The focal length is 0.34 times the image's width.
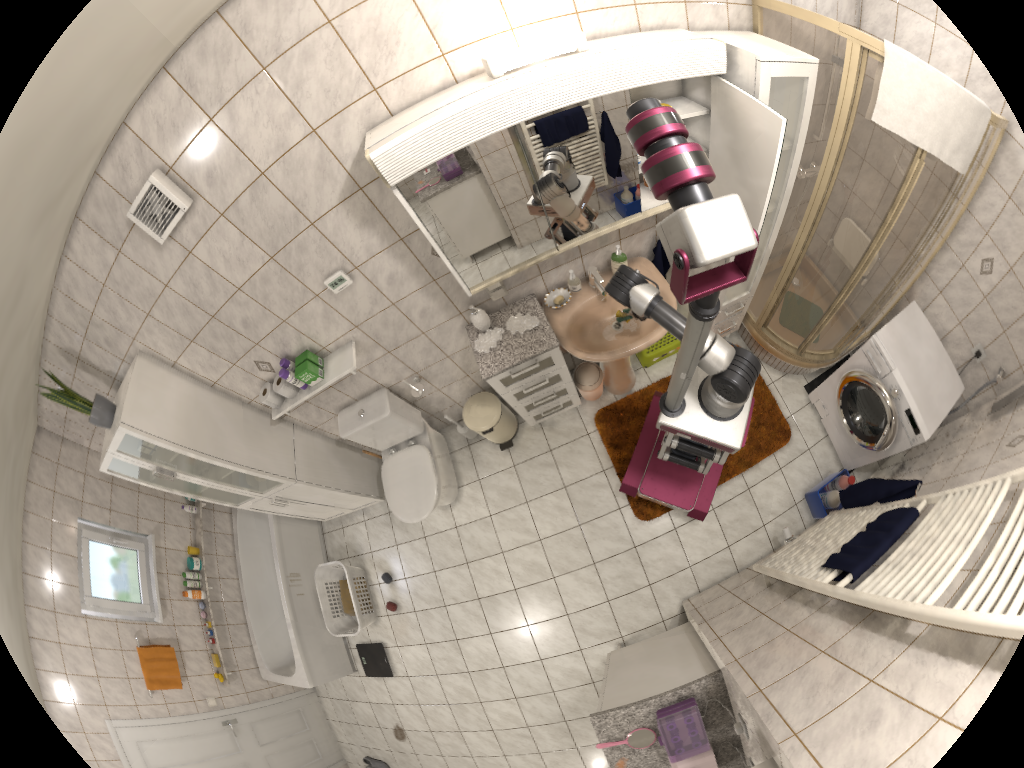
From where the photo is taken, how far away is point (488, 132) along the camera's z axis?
661mm

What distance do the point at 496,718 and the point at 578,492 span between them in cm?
173.1

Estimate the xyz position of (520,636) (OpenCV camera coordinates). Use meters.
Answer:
(0.053, 1.584, 1.753)

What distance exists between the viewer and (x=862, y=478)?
1.359 m

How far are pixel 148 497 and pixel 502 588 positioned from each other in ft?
9.143

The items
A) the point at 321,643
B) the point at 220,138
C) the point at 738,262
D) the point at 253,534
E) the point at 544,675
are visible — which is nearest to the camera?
the point at 738,262

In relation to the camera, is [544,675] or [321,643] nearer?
[544,675]

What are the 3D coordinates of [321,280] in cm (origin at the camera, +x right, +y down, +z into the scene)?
(-70.0, -38.1, 109.1)

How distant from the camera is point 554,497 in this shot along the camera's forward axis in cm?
205.1

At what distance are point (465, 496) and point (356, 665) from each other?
1815 millimetres

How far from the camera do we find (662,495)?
160.7cm

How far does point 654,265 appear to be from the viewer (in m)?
1.528

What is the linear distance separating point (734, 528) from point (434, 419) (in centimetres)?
207.6

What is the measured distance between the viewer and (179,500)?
173.3cm

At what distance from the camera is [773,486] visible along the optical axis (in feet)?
5.293

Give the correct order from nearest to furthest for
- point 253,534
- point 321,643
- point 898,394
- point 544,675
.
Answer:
point 898,394 → point 544,675 → point 321,643 → point 253,534

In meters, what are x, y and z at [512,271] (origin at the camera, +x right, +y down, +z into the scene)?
(0.002, -0.385, 1.133)

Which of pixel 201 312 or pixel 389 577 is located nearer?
pixel 201 312

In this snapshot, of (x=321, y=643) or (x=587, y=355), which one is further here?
(x=321, y=643)

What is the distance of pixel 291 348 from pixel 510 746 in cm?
279.9

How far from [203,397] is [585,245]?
1.939 meters

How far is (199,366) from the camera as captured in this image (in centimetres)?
112.6

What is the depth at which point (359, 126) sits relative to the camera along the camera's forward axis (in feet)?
2.274
